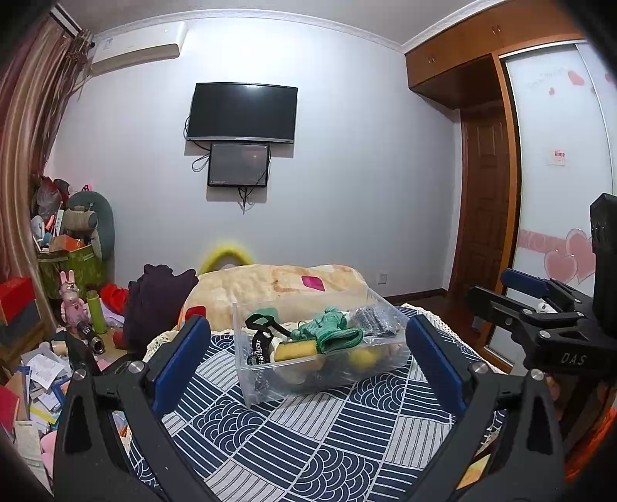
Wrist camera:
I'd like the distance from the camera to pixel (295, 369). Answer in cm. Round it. 25 cm
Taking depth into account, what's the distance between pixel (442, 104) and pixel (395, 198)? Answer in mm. 1273 mm
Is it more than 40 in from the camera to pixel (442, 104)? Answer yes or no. yes
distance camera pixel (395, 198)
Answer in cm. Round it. 187 cm
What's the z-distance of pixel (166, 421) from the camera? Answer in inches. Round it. 8 in
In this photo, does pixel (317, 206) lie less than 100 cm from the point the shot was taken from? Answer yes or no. no
